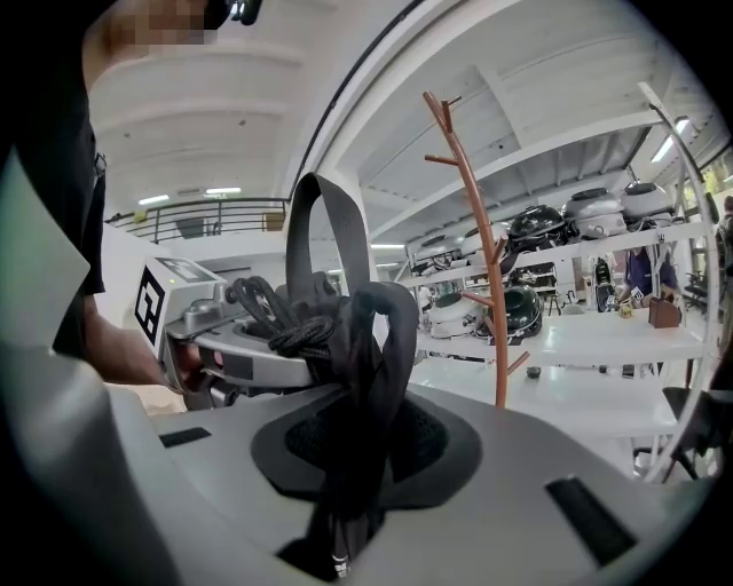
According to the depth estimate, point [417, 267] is 1097 mm from the camera.
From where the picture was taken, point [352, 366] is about 97 mm away.
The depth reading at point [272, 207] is 3575 mm.
